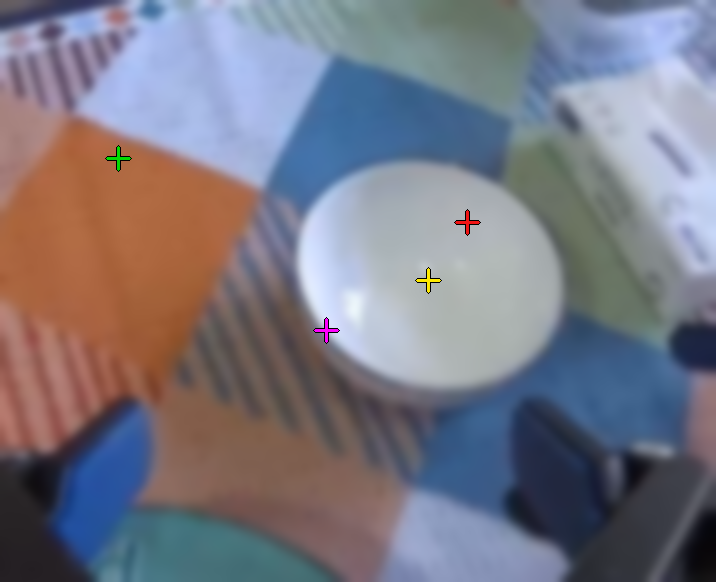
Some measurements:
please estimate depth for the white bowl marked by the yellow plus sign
14.8 inches.
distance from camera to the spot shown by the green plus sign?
Its depth is about 16.6 inches.
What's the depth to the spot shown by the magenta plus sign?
12.6 inches, roughly.
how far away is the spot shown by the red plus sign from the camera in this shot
It's about 14.6 inches away.
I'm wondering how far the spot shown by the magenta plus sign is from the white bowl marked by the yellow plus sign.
~2.9 inches
